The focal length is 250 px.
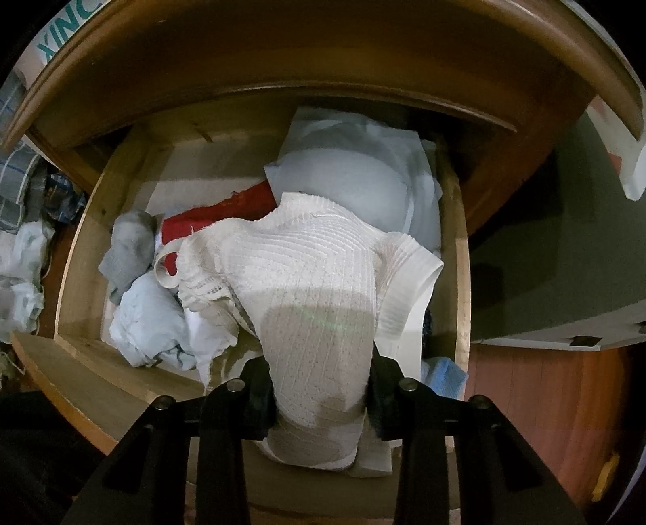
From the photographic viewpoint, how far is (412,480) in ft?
0.13

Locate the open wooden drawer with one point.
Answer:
(77, 259)

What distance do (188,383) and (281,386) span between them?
14.0 cm

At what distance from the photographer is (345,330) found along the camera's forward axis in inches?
3.33

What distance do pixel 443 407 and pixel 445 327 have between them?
9.3cm

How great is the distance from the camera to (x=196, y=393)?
15.4cm

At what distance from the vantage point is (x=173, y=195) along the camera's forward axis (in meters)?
0.24

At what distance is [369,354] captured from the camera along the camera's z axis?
8.8 cm

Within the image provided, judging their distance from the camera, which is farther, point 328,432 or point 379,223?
point 379,223

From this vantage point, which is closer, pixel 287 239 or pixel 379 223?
pixel 287 239

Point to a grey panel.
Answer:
(573, 259)

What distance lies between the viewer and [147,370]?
166mm

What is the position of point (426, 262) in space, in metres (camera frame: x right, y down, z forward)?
(0.050, -0.007, 0.111)

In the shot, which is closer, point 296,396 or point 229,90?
point 296,396

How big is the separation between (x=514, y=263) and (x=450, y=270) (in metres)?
0.17

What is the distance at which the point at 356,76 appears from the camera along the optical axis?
88 mm

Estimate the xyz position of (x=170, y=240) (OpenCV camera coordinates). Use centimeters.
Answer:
(-12.2, -2.9, 17.3)

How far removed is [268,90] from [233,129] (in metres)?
0.18

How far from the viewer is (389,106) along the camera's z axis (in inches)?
7.35
